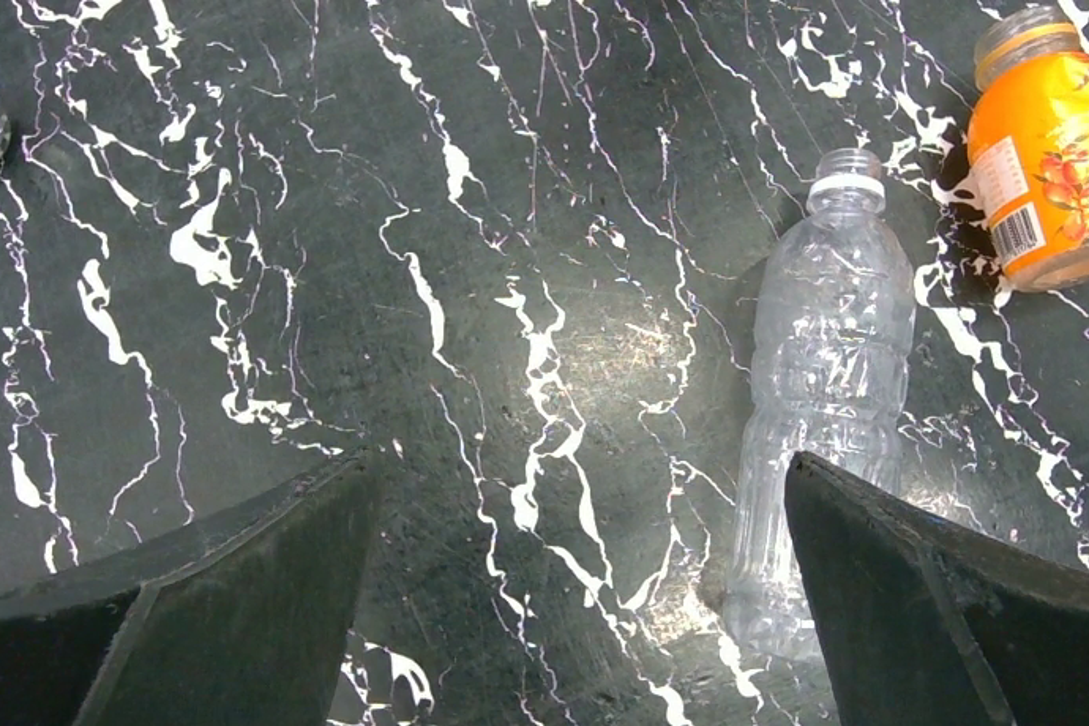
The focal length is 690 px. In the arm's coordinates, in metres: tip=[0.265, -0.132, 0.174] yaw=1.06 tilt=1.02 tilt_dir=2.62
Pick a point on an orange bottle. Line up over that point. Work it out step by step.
Orange bottle: at (1075, 190)
Where the gripper would land: (577, 475)
Error right in the image ≈ 0.196 m
Error up in the image ≈ 0.111 m
Image right, in the arm's axes = (cos(yaw), sin(yaw)) = (cos(1.06), sin(1.06)) = (0.489, 0.872)
Image up, in the arm's axes = (-sin(yaw), cos(yaw)) = (-0.872, 0.489)
Move = error right * image right + error up * image up = 0.196 * (0.489, 0.872) + 0.111 * (-0.872, 0.489) = (-0.001, 0.225) m
New position = tip + move = (0.265, -0.132) + (-0.001, 0.225) = (0.264, 0.093) m
Length of the move = sqrt((-0.001)^2 + 0.225^2) = 0.225 m
Lined up before moving (within 0.02 m)? 0.225 >= 0.02, so no
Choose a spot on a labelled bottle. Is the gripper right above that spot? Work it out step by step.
Labelled bottle: at (834, 324)
Where the gripper would land: (577, 475)
Error right in the image ≈ 0.098 m
Error up in the image ≈ 0.057 m
Image right, in the arm's axes = (cos(yaw), sin(yaw)) = (cos(1.06), sin(1.06)) = (0.489, 0.872)
Image up, in the arm's axes = (-sin(yaw), cos(yaw)) = (-0.872, 0.489)
Move = error right * image right + error up * image up = 0.098 * (0.489, 0.872) + 0.057 * (-0.872, 0.489) = (-0.002, 0.113) m
New position = tip + move = (0.265, -0.132) + (-0.002, 0.113) = (0.263, -0.019) m
Length of the move = sqrt((-0.002)^2 + 0.113^2) = 0.113 m
Lined up (within 0.02 m)? 0.113 >= 0.02, so no
